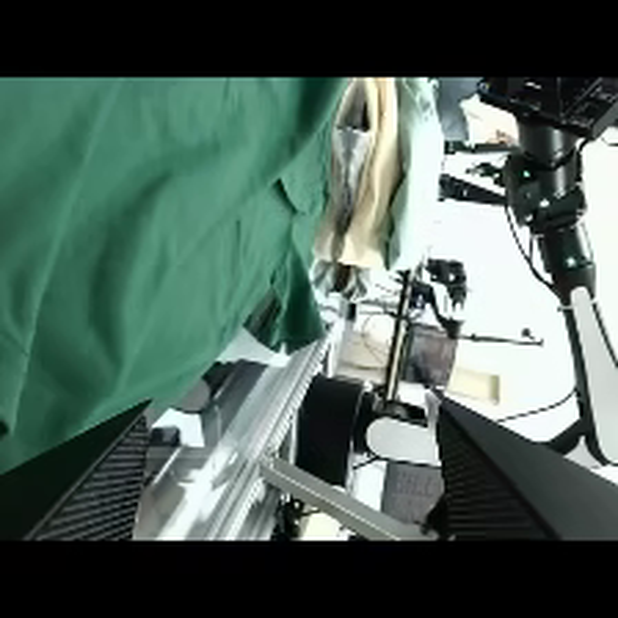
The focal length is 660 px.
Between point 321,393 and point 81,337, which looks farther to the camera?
point 321,393

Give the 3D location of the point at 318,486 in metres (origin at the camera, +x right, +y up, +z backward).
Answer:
(0.032, -0.174, -0.689)

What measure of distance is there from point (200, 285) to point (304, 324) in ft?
0.851

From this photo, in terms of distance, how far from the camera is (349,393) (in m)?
0.846

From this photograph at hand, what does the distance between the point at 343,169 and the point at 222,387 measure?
0.423 m

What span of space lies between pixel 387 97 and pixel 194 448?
587mm

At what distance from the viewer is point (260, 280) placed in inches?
23.79

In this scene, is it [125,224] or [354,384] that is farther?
[354,384]

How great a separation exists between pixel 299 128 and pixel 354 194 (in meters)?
0.357

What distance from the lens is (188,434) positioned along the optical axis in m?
0.553

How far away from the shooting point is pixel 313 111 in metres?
0.615

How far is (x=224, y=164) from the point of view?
18.86 inches

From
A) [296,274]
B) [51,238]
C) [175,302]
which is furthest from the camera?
[296,274]

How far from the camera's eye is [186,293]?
466 millimetres

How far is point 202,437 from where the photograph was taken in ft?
1.894

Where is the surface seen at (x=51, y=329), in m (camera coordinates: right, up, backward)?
(-0.116, -0.005, -0.323)

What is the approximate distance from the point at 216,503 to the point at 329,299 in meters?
0.475

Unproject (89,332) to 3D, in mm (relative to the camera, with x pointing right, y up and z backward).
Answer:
(-105, -7, -351)

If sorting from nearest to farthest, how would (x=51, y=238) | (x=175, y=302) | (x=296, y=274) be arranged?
(x=51, y=238) < (x=175, y=302) < (x=296, y=274)

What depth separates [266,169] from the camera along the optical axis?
1.812 ft

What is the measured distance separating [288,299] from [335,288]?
13.02 inches

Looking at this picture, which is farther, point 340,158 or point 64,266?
point 340,158

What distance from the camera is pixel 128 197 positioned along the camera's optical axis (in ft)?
1.212
